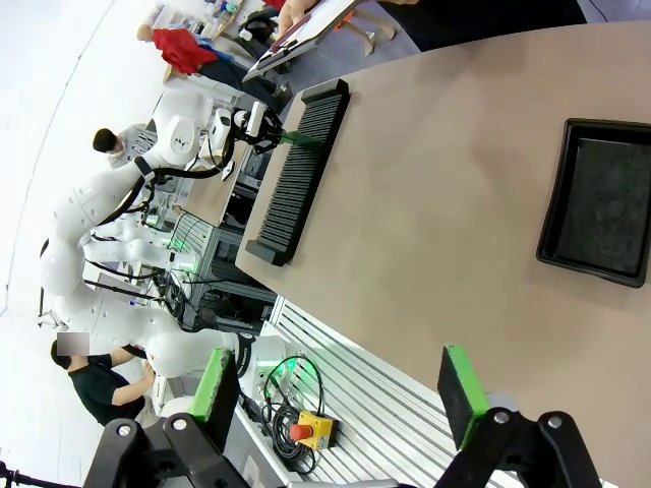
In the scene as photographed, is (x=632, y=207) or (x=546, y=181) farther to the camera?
(x=546, y=181)

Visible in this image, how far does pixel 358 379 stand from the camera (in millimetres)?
794

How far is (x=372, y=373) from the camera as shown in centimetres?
76.9

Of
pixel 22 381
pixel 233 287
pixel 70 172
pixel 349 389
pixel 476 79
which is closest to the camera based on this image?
pixel 476 79

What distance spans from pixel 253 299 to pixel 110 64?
12.226 ft

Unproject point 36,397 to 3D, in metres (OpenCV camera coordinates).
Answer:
(-3.223, 1.620, 2.890)

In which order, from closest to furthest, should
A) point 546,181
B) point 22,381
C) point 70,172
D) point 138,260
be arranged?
point 546,181
point 138,260
point 22,381
point 70,172

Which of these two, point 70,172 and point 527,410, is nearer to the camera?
point 527,410

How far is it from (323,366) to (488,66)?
767 millimetres

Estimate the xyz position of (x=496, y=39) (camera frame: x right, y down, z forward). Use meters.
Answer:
(0.303, -0.378, 0.525)

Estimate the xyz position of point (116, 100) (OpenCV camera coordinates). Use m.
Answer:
(-2.700, -1.940, 3.878)

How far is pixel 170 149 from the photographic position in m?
0.756

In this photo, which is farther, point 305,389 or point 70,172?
point 70,172

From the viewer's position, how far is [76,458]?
2.782 meters

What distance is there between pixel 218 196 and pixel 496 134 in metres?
1.779

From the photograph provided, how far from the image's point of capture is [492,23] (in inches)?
21.14

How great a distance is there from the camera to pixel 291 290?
823mm

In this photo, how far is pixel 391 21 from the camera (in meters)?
2.435

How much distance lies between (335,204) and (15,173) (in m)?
4.718

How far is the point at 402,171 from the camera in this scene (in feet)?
2.100

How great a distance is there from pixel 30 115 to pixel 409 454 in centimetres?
513.0

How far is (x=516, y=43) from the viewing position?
1.605 feet

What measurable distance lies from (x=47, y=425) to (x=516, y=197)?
14.642 ft
